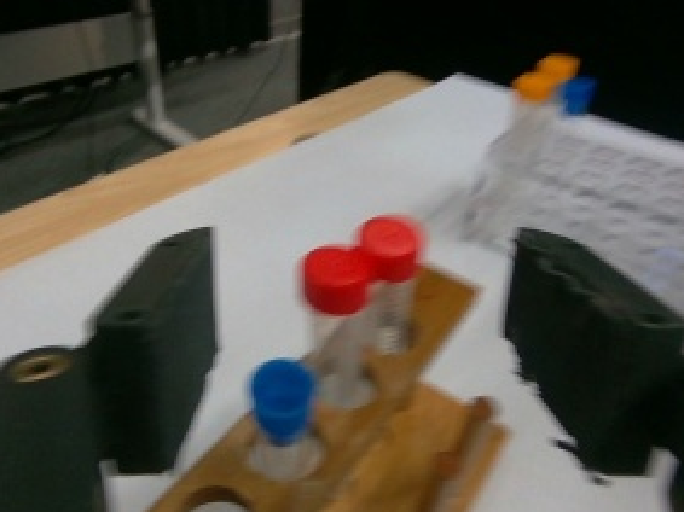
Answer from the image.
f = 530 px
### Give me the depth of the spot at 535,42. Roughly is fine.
About 105 centimetres.

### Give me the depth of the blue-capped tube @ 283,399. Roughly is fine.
About 12 centimetres.

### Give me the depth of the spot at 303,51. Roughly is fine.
About 155 centimetres.

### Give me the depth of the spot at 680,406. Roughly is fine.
About 7 centimetres.

